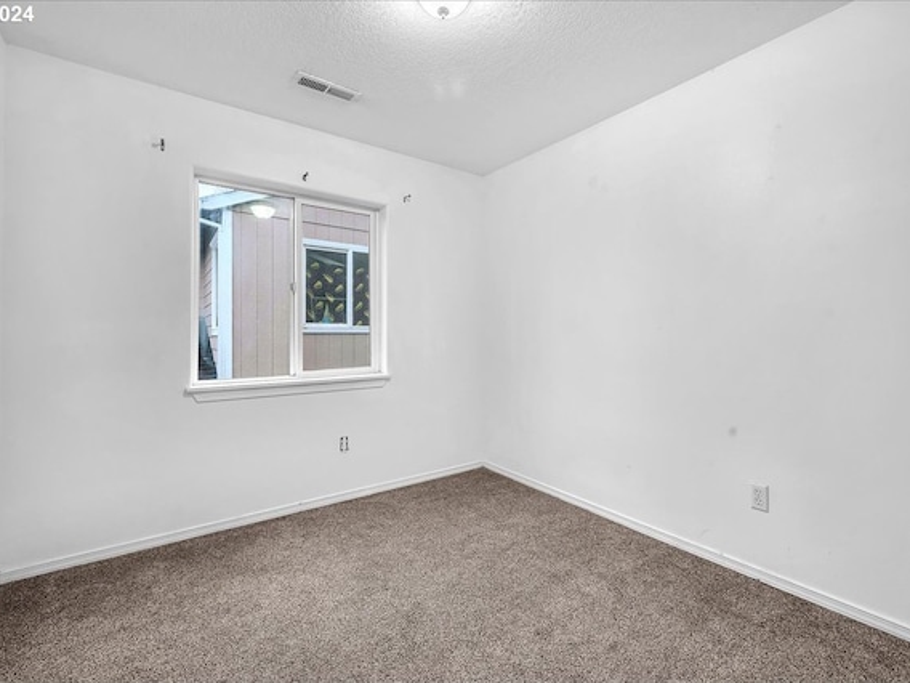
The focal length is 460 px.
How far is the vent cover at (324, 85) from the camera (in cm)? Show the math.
Edges: (296, 77), (357, 97)
True size ~ 36.3 cm
Size in the image = sqrt((357 - 296)**2 + (97 - 77)**2) = 64 px
Distance = focal length * true size / size in the image = 460 * 36.3 / 64 = 260.9 cm
